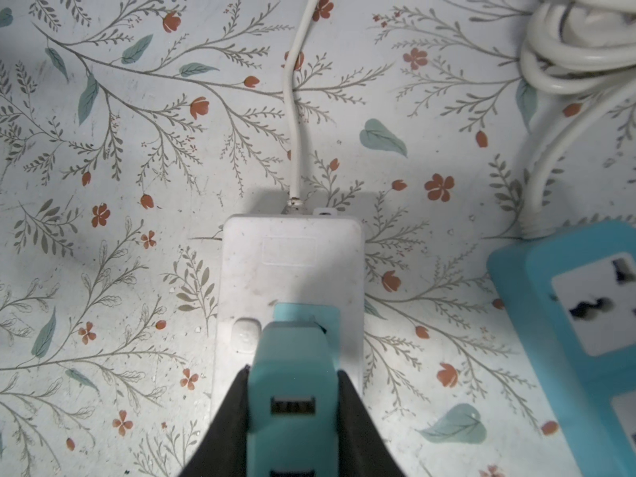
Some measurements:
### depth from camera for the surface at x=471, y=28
177 mm.

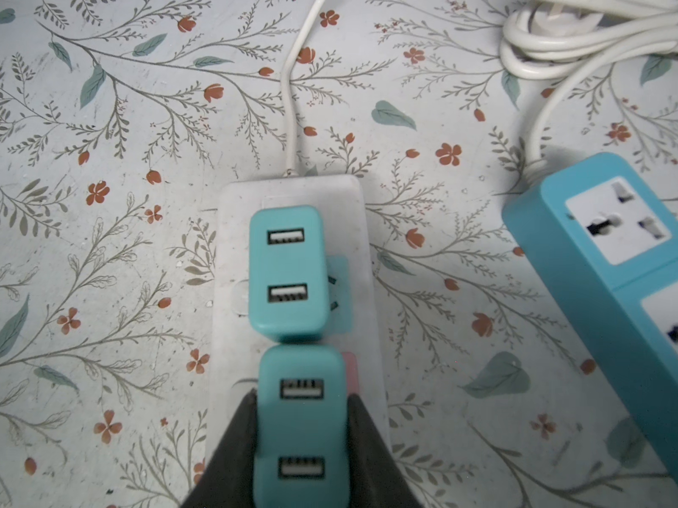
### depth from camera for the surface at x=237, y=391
120 mm.

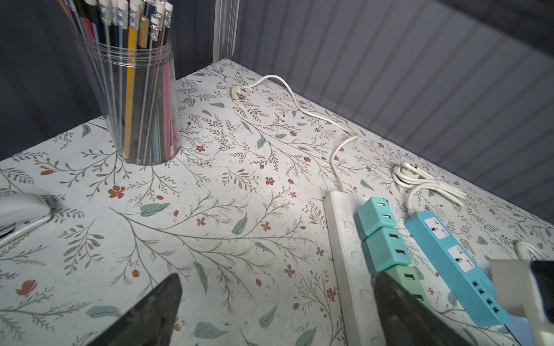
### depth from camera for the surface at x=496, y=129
486 mm.

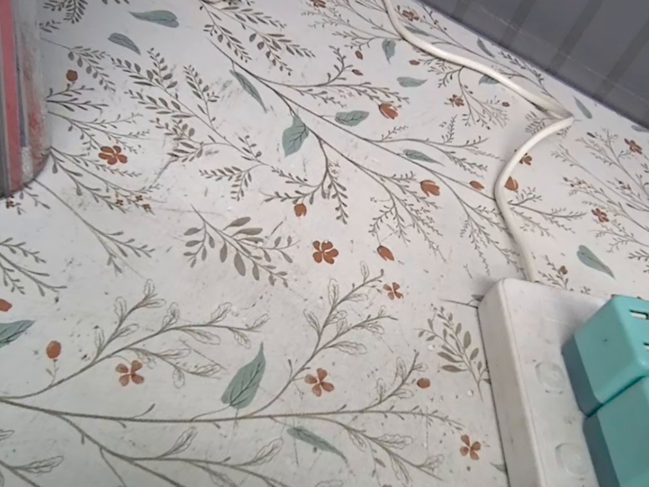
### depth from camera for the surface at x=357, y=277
325 mm.

